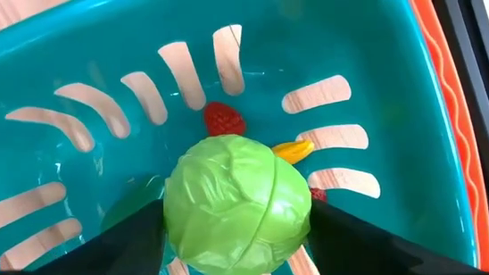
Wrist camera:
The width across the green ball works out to 47 mm.
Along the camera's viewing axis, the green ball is 87 mm out.
